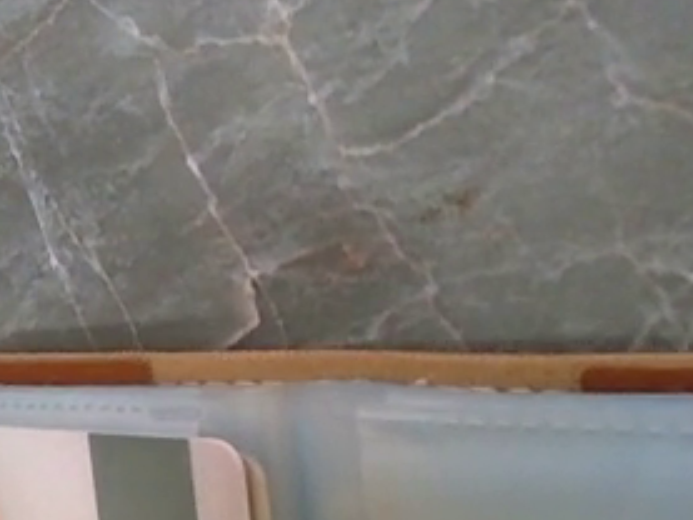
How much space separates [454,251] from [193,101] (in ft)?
0.10

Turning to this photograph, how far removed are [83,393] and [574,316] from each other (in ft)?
0.16

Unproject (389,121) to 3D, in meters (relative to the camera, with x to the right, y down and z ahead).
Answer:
(0.003, -0.012, 0.086)

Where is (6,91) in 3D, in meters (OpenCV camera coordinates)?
(-0.037, -0.018, 0.106)

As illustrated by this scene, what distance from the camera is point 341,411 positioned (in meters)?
0.09

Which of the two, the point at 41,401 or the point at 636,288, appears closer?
the point at 636,288

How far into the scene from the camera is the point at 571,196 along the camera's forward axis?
0.259 ft

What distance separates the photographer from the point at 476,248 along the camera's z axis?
8.3 cm

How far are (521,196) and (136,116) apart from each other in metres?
0.04

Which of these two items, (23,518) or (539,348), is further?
(23,518)

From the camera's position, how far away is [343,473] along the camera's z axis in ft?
0.28

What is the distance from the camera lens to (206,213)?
0.313 feet

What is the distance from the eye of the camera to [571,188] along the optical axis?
7.9 centimetres

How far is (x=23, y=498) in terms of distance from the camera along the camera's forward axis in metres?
0.10

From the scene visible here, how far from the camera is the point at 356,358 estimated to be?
0.09 metres

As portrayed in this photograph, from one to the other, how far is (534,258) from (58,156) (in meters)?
0.05

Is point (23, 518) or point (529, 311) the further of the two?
point (23, 518)

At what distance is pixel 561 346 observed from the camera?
8.1 cm

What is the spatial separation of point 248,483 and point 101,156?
38 millimetres

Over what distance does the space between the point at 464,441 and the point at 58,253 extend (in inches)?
1.97

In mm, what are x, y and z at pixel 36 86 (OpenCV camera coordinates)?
(-33, -18, 104)
